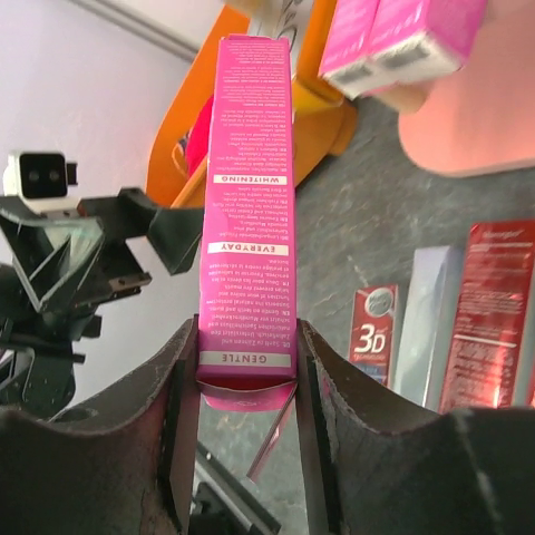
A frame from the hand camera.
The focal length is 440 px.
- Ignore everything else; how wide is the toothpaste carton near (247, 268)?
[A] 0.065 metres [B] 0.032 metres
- [B]
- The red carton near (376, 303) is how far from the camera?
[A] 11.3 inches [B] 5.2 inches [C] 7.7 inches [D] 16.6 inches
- [D]
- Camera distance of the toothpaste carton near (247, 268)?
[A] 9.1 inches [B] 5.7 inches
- [B]
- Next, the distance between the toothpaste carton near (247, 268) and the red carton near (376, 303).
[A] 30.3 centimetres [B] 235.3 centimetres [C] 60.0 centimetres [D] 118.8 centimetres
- [A]
